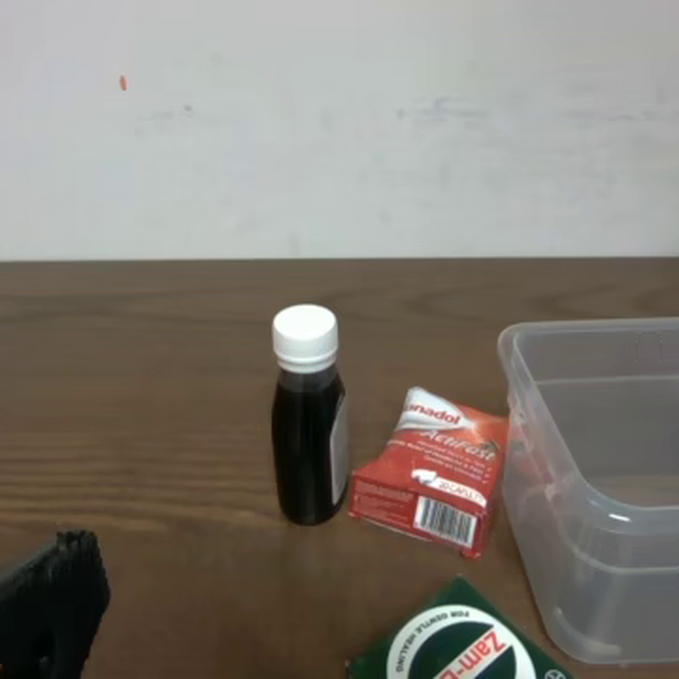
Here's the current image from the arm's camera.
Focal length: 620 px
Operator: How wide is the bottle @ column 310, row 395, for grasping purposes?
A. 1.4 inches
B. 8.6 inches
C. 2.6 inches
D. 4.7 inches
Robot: A
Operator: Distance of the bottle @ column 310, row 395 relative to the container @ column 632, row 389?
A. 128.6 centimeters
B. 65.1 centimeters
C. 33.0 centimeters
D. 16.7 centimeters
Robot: D
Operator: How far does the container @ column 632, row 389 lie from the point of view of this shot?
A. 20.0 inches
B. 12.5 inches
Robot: B
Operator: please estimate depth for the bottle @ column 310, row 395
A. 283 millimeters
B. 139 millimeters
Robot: A
